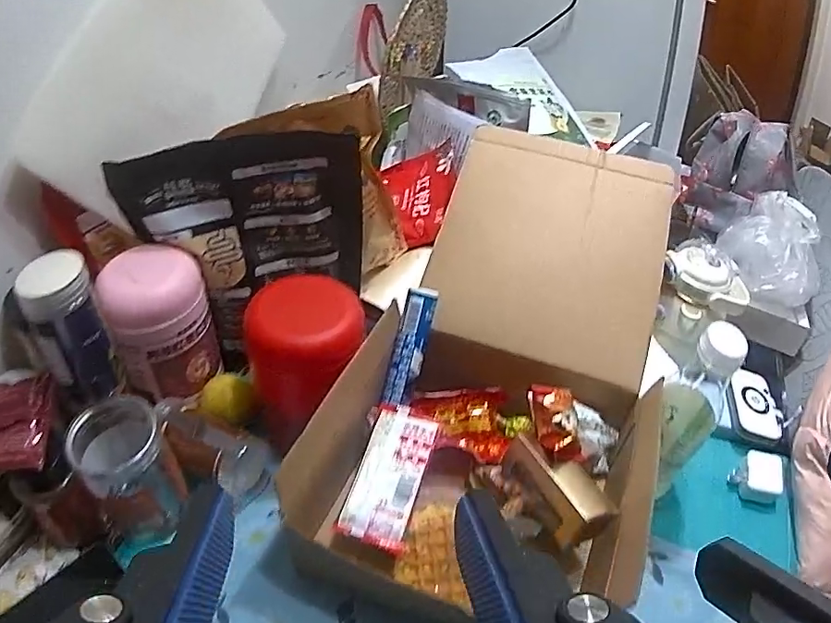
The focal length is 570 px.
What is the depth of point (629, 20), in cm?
81.1
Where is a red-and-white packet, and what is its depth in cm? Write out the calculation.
Location: (398, 450)
Edges: (359, 466), (418, 488)
Size in the image = √((418 - 359)² + (488 - 466)²) = 63 px
Physical size ≈ 5.1 cm
Distance from the camera = focal length × physical size / size in the image = 570 × 5.1 / 63 = 46.1 cm
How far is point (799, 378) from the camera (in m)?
0.60
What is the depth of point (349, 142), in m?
0.46
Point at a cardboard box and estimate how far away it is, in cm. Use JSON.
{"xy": [548, 254], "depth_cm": 51.9}
